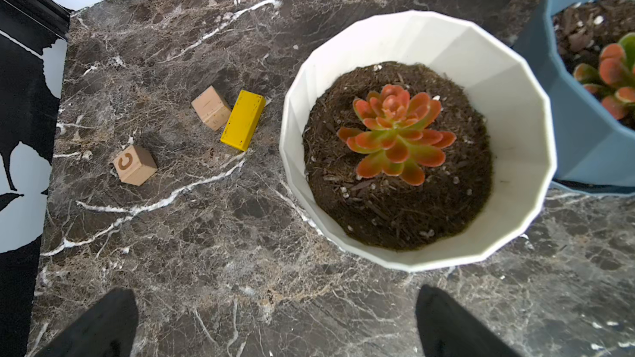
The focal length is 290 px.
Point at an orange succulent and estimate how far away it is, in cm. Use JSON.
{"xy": [400, 146], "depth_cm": 17.3}
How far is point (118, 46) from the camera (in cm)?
41.8
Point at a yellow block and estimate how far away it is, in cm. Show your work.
Position in the image: (243, 123)
Opposite edges: (233, 146), (254, 93)
Size in pixels = √((254 − 233)² + (146 − 93)²) = 57 px
Real size ≈ 5.9 cm
Distance from the camera = focal length × real size ÷ size in pixels = 290 × 5.9 ÷ 57 = 30.0 cm
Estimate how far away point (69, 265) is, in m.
0.34
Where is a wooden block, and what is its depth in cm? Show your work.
Position in the image: (136, 166)
Opposite edges: (122, 151), (146, 179)
Size in pixels = √((146 − 122)² + (179 − 151)²) = 37 px
Real size ≈ 3.9 cm
Distance from the camera = focal length × real size ÷ size in pixels = 290 × 3.9 ÷ 37 = 30.6 cm
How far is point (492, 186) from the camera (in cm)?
17.6
